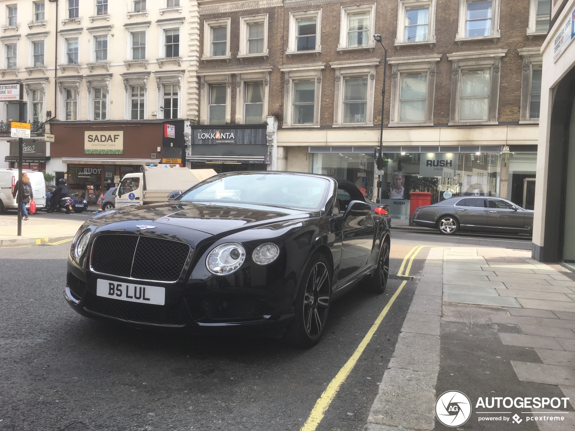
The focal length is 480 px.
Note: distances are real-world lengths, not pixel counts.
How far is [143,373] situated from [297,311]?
115 centimetres

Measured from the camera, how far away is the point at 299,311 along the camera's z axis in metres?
3.57

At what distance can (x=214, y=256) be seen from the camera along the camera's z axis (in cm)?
324

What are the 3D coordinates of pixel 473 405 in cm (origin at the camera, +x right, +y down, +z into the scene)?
(113, 115, 290)

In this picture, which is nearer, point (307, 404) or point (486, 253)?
point (307, 404)

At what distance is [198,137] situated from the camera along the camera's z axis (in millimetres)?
26922

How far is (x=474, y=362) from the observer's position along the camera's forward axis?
3.60m

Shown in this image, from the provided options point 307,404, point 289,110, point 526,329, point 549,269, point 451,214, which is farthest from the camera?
point 289,110

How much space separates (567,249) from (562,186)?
4.15ft

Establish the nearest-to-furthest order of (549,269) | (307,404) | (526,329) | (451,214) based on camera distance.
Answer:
(307,404)
(526,329)
(549,269)
(451,214)

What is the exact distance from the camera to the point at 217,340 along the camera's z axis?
3.88m

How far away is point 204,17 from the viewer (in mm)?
26734

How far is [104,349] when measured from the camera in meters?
3.56

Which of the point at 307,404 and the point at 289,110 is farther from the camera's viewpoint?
the point at 289,110

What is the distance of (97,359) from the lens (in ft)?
11.0

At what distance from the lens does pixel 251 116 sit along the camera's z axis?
2597 centimetres

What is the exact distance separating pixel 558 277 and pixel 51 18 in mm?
32332

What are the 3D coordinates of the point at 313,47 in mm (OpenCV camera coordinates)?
(1327, -8622, 24562)

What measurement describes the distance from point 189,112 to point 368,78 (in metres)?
10.1

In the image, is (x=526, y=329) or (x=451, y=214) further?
(x=451, y=214)

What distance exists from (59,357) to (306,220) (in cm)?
206

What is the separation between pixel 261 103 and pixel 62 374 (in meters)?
23.7

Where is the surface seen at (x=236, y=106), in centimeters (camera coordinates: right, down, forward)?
(-281, -595, 2612)
